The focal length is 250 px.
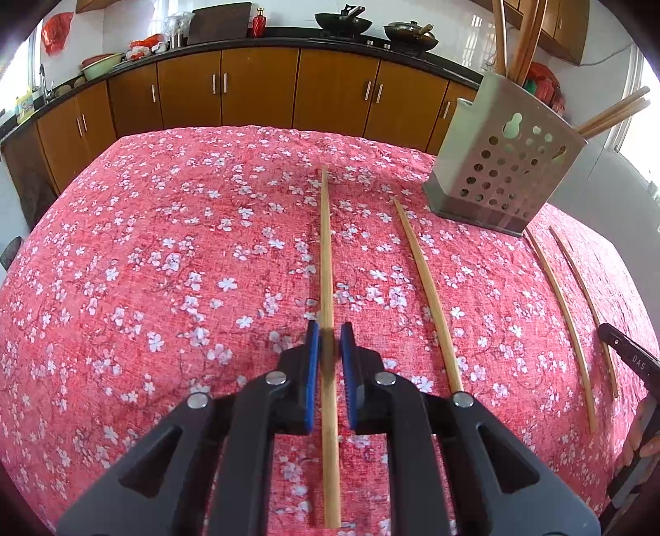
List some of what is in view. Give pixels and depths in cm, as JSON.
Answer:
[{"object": "grey perforated utensil holder", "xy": [507, 165], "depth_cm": 16.5}, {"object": "red flowered tablecloth", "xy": [165, 289], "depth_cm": 12.9}, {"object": "bamboo chopstick", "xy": [326, 248], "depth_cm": 16.3}]

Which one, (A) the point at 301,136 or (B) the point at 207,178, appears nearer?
(B) the point at 207,178

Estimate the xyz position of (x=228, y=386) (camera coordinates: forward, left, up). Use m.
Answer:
(0.104, 0.047, -0.056)

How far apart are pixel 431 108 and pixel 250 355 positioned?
4.630 feet

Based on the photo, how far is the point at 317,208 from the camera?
194mm

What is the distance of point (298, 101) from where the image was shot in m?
1.043

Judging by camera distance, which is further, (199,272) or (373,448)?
(199,272)

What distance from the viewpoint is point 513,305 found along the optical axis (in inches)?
6.38

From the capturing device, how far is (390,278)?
161mm

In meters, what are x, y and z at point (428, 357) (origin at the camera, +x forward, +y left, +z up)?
(0.129, -0.056, -0.049)

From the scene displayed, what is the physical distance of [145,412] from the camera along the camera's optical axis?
0.084 metres

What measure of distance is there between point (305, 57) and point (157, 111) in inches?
33.25

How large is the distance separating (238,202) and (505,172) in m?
0.229

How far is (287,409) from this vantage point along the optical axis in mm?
66

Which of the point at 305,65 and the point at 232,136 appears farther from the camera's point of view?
the point at 305,65

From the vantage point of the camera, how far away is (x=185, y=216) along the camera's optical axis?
169 millimetres

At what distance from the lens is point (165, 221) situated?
0.533 feet

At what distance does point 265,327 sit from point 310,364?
0.050m
